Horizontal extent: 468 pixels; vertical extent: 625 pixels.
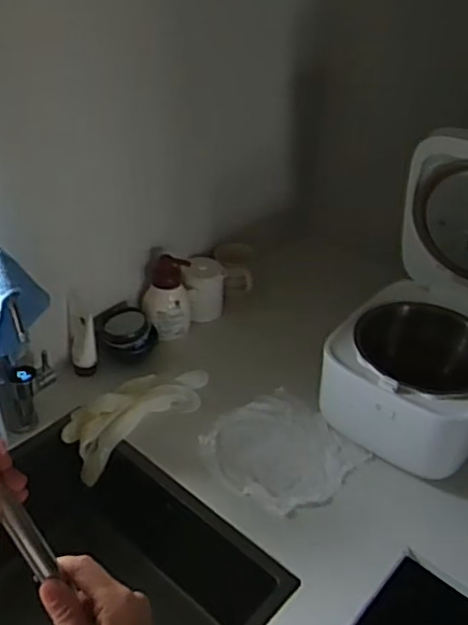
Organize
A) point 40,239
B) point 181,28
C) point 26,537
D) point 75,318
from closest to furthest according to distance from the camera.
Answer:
point 26,537
point 40,239
point 75,318
point 181,28

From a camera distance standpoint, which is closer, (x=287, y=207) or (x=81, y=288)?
(x=81, y=288)

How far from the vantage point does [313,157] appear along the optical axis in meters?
1.331

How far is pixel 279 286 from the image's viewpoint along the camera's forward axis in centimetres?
151.2

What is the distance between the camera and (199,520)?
885mm

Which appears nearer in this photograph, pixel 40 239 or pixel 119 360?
pixel 40 239

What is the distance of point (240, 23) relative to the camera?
1279 mm

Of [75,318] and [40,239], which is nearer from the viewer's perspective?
[40,239]

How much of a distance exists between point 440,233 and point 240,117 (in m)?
0.580

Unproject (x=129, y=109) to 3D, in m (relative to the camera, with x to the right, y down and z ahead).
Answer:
(-0.169, -0.334, 1.011)

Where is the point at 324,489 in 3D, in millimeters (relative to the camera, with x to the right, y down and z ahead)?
(137, 267, 914)

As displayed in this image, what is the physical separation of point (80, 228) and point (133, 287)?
0.572ft

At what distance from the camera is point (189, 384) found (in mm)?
1059

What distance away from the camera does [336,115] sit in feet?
4.069

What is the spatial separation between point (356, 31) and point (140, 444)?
2.757 ft

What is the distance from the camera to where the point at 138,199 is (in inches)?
42.77

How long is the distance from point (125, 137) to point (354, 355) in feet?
1.711

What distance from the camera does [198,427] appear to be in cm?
99.3

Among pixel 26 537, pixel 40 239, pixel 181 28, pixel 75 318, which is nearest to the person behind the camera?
pixel 26 537

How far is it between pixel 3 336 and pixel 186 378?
40.5 cm

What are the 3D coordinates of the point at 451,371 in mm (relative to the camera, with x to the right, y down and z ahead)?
(354, 96, 968)

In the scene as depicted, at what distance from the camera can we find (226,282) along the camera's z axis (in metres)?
1.225

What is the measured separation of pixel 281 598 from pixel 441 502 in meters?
0.292
